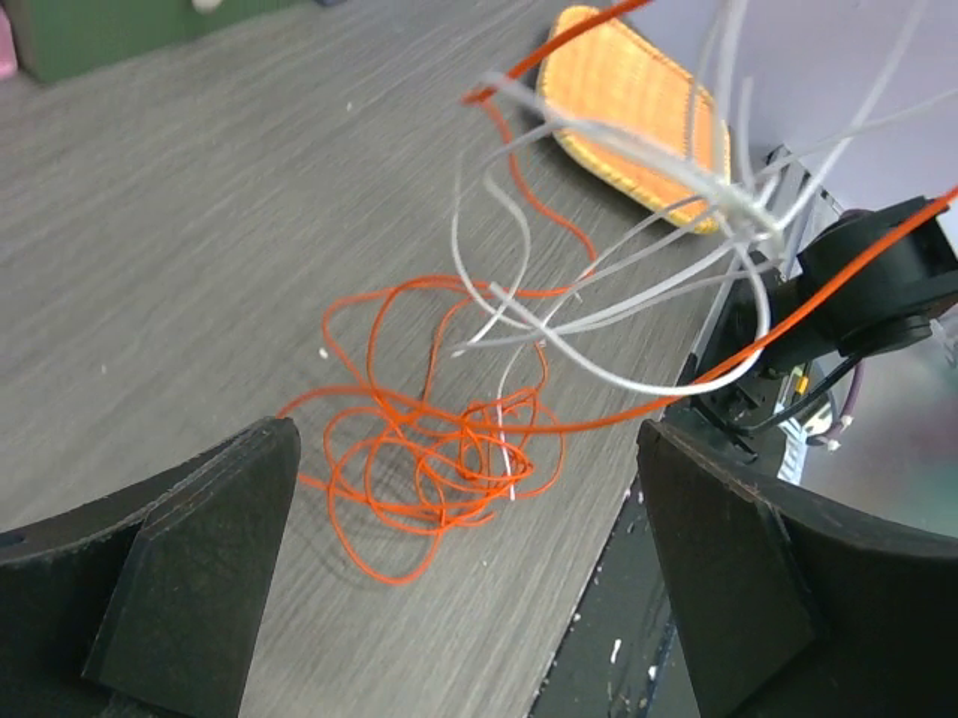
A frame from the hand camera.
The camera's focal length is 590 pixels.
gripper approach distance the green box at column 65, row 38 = 20.7cm.
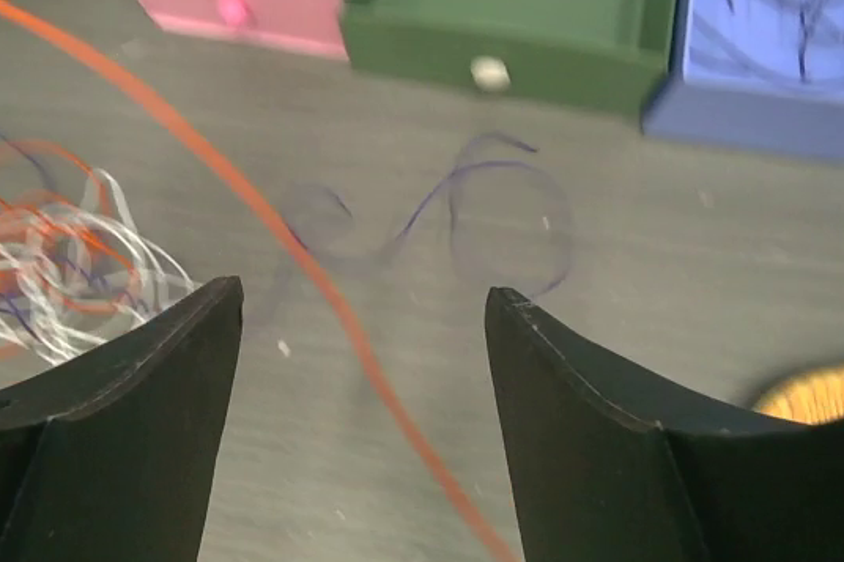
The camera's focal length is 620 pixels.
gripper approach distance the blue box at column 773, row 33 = 26.1cm.
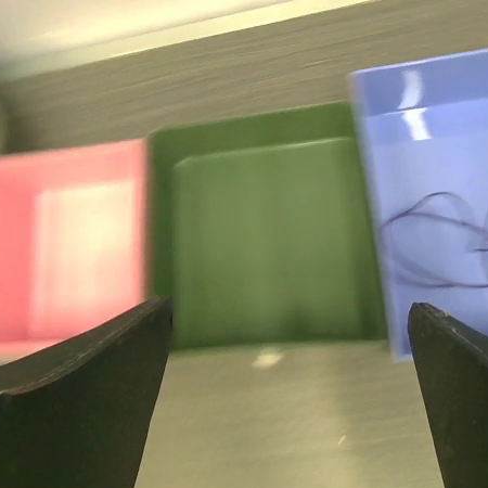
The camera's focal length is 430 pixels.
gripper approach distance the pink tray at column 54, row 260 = 18.3cm.
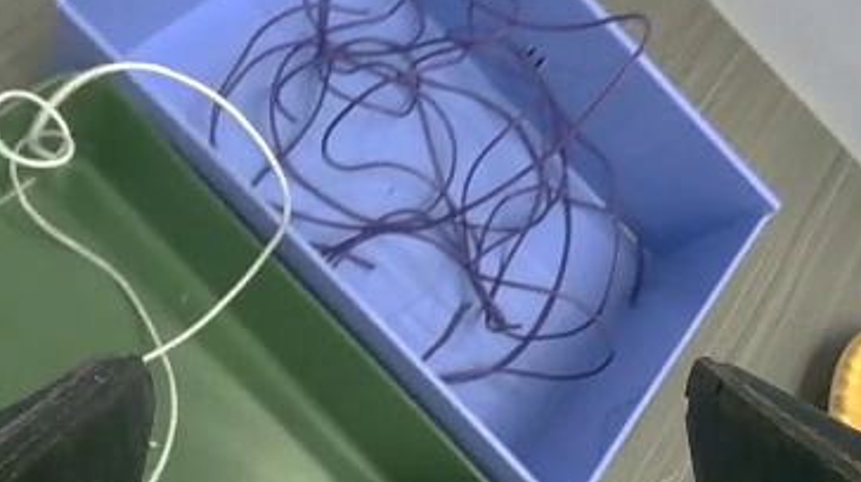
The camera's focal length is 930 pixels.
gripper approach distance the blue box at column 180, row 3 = 21.8cm.
